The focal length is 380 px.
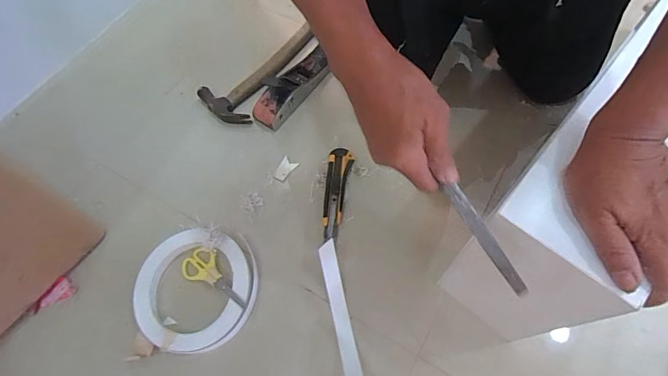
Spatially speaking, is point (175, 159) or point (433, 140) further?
point (175, 159)

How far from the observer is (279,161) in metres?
0.641

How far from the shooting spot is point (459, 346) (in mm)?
526

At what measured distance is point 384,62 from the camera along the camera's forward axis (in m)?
0.307

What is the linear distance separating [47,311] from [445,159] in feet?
1.897

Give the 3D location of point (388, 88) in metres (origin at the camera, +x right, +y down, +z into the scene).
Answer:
(0.044, -0.080, 0.310)

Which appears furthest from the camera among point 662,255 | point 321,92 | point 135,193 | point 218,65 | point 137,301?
point 218,65

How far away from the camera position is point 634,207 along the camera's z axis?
281mm

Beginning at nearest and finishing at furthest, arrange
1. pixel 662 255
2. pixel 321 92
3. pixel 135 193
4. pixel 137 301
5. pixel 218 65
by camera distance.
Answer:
pixel 662 255
pixel 137 301
pixel 135 193
pixel 321 92
pixel 218 65

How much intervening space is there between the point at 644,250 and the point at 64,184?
0.717m

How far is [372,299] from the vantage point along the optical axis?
1.830 ft

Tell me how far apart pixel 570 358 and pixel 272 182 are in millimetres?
496

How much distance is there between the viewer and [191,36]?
79.2cm

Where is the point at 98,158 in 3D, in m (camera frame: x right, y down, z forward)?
(-0.396, -0.049, 0.648)

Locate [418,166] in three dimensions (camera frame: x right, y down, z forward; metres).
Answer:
(0.072, -0.018, 0.327)

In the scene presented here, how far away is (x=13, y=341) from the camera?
20.73 inches

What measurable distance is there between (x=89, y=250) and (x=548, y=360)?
0.680 metres

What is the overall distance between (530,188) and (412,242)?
10.71 inches

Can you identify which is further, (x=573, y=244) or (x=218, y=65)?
(x=218, y=65)

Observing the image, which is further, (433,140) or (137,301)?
(137,301)

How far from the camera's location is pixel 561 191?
1.073 ft

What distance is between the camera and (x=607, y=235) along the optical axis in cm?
29.3

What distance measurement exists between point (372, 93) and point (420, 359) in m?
0.372
